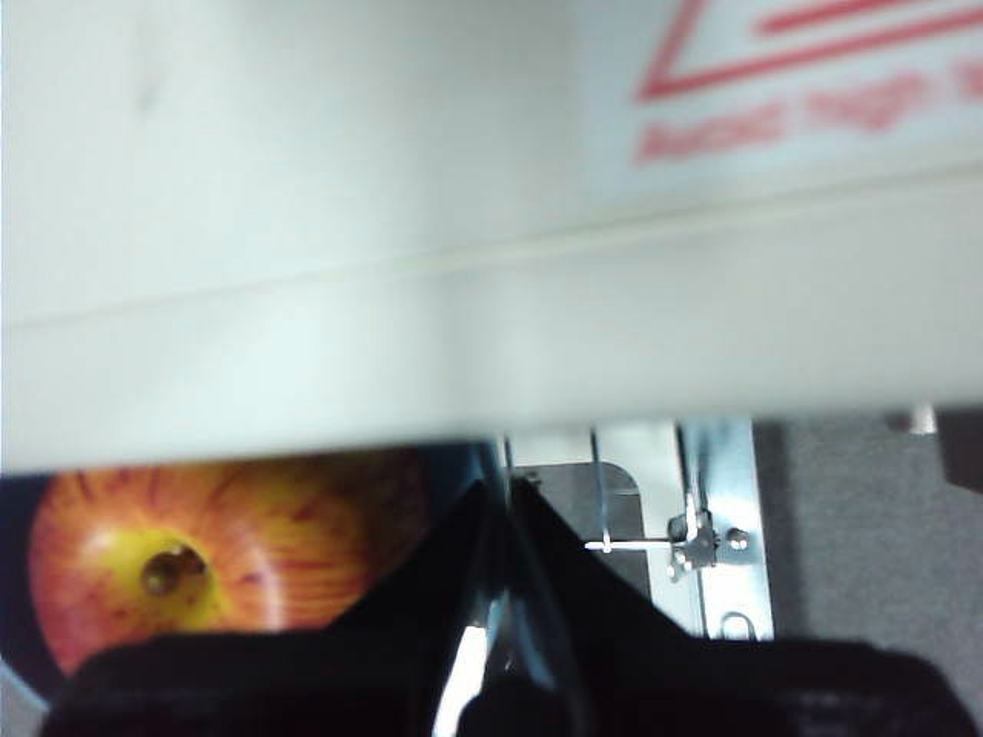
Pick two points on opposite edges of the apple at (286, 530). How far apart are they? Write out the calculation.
Real size ≈ 7.3 cm
Edge pixels: (30, 579), (426, 505)
Size in the image = √((426 − 30)² + (579 − 505)²) = 403 px
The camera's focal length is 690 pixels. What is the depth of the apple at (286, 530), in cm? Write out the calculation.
Distance = focal length × real size / size in the image = 690 × 7.3 / 403 = 12.5 cm
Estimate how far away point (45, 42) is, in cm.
6.1
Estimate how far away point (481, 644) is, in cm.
11.0
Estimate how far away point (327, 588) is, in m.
0.118
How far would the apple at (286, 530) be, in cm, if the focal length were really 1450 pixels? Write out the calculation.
Distance = focal length × real size / size in the image = 1450 × 7.3 / 403 = 26.3 cm
